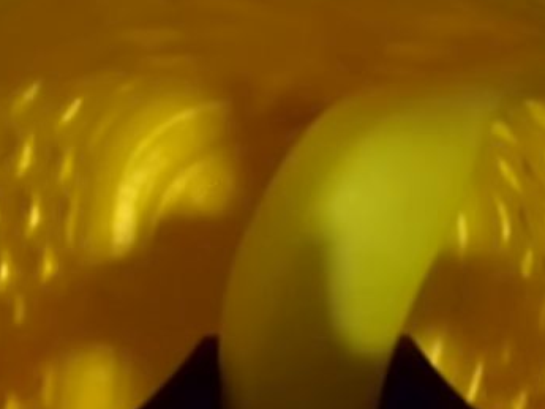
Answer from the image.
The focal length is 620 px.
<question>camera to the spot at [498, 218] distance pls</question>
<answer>Around 17.5 cm.</answer>
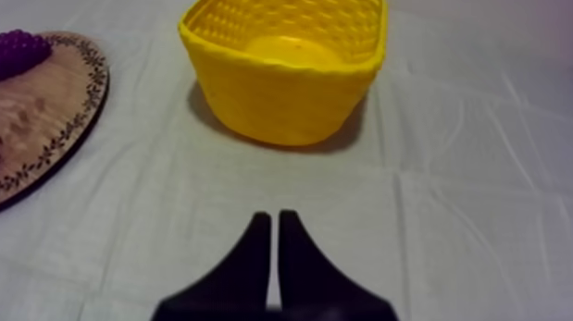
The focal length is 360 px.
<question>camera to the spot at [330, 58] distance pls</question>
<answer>Around 44.2 cm.</answer>
